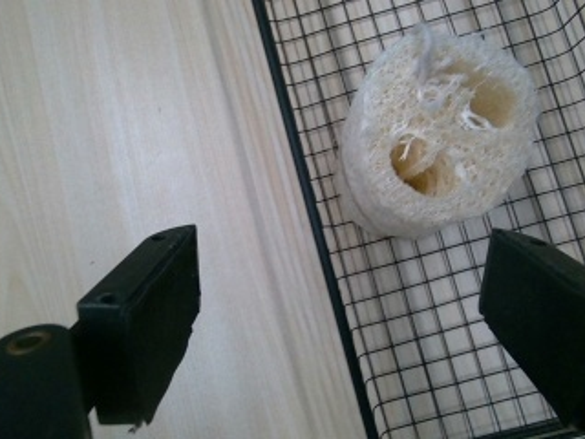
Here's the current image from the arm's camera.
1. The surface at [145, 114] is how far from the loofah slice seen at [439, 138]? A rough figure will do.
That's roughly 0.16 meters.
2. Distance of the loofah slice seen at [439, 138] from the lens? A rough figure will do.
About 0.13 meters from the camera.
3. The surface at [159, 267] nearer to the lens than the surface at [2, 141]? Reply YES or NO.
YES
4. Tell me which of the surface at [498, 110] and the surface at [262, 238] is more distant from the lens.
The surface at [262, 238] is the farther one.
5. If I drew a straight line from the surface at [313, 169] to the surface at [2, 141], how long would it be? A rough figure will do.
roughly 0.18 meters
6. Tell me how far it is between the surface at [21, 225] and the surface at [159, 267]. A rough figure will do.
I get 0.19 meters.
7. What's the camera's distance to the surface at [313, 169]? A rough figure will do.
Approximately 0.21 meters.
